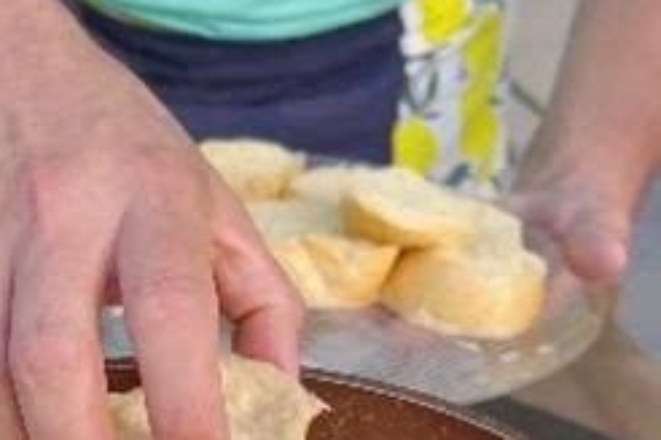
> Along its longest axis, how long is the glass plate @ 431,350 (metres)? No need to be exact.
I'd guess 0.2 m.
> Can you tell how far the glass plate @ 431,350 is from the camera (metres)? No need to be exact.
The depth is 1.5 m.
